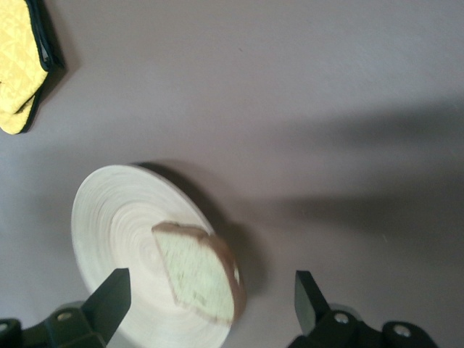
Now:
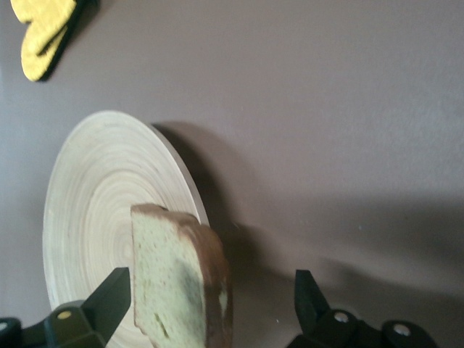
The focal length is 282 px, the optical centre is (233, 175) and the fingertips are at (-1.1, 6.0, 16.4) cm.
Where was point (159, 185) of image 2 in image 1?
[168, 208]
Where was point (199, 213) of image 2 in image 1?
[206, 225]
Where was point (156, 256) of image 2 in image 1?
[184, 259]
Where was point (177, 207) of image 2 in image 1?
[186, 222]
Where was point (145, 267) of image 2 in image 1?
[176, 266]
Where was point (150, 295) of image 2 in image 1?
[185, 282]
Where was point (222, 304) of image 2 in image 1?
[236, 277]
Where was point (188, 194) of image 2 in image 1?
[194, 213]
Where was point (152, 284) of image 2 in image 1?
[185, 276]
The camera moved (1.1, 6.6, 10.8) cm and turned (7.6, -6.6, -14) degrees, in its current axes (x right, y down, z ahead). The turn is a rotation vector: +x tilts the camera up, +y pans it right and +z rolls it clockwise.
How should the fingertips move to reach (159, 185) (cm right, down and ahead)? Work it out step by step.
In image 1: (168, 208)
Lens distortion: small
Without the rotation = (168, 208) rotated by (-7.6, 6.6, 14) degrees = (190, 232)
Shift in y = 232 - 185 = 47 px
Pixels from centre = 232 - 175 = 57 px
Depth = (focal length * move down - pixels from centre * move ahead) / shift = (282 * 6.6 - 57 * 10.8) / 47 = (1861.2 - 615.6) / 47 = 1245.6 / 47 = 26.5 cm
Right of the camera = (x - centre x) * depth / focal length = (159 - 233) * 26.5 / 282 = -7.0 cm
Down from the camera = (y - centre y) * depth / focal length = (185 - 175) * 26.5 / 282 = 0.9 cm
From the fingertips = (right, down, depth) - fingertips = (-7.0, 0.9, 26.5) - (-1.1, 6.0, 16.4) = (-5.9, -5.1, 10.1) cm
Between the fingers? no
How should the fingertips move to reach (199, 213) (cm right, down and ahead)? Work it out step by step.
In image 1: (206, 225)
Lens distortion: small
Without the rotation = (206, 225) rotated by (-7.6, 6.6, 14) degrees = (222, 260)
Shift in y = 260 - 213 = 47 px
Pixels from centre = 260 - 175 = 85 px
Depth = (focal length * move down - pixels from centre * move ahead) / shift = (282 * 6.6 - 85 * 10.8) / 47 = (1861.2 - 918) / 47 = 943.2 / 47 = 20.1 cm
Right of the camera = (x - centre x) * depth / focal length = (199 - 233) * 20.1 / 282 = -2.4 cm
Down from the camera = (y - centre y) * depth / focal length = (213 - 175) * 20.1 / 282 = 2.7 cm
From the fingertips = (right, down, depth) - fingertips = (-2.4, 2.7, 20.1) - (-1.1, 6.0, 16.4) = (-1.3, -3.3, 3.7) cm
Between the fingers? no
